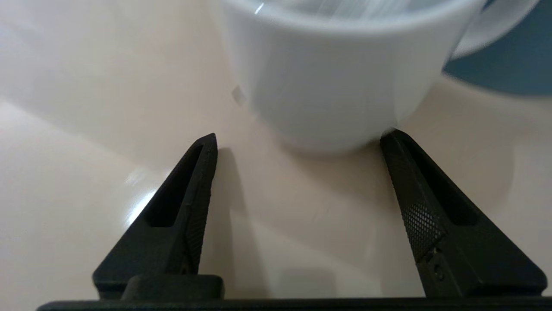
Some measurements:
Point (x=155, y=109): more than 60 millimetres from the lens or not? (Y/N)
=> Y
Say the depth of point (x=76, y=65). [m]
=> 0.134 metres
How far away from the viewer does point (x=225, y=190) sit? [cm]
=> 10.1 centimetres
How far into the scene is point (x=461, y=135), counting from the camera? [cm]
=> 10.1 centimetres
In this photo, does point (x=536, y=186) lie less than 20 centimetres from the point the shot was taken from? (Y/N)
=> Y
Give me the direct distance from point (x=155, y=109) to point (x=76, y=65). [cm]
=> 5.3 centimetres
